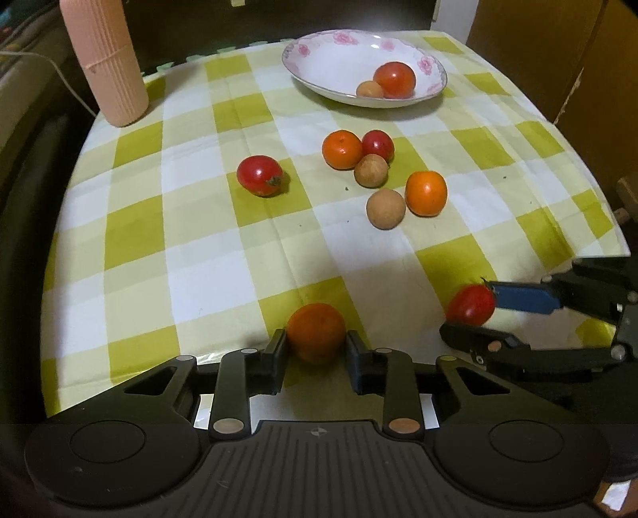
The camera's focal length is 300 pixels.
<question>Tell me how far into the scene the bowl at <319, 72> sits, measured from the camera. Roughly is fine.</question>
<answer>approximately 11 in</answer>
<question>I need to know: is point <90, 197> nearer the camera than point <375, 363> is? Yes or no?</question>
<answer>no</answer>
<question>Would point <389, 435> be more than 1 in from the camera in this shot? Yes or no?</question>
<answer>yes</answer>
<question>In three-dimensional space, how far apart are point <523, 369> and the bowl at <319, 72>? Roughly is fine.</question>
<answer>approximately 13 in</answer>
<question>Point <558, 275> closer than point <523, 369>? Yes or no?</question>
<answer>no</answer>
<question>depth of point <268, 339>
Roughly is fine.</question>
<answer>approximately 7 in</answer>
